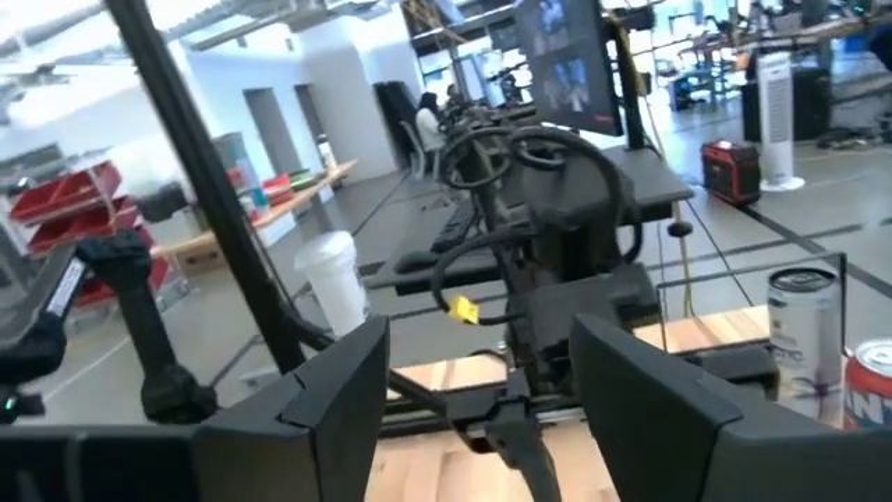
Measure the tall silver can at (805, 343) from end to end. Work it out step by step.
Physical size ~ 13.1 cm
Opposite edges: (805, 268), (805, 395)
Size in the image = 395 - 268 = 127 px
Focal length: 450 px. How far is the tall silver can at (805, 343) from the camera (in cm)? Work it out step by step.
Distance from the camera = focal length * physical size / size in the image = 450 * 13.1 / 127 = 46.4 cm
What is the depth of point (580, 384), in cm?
9.9
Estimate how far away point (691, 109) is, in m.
4.936
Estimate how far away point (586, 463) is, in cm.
56.1
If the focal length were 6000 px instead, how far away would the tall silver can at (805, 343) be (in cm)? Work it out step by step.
Distance from the camera = focal length * physical size / size in the image = 6000 * 13.1 / 127 = 618.9 cm
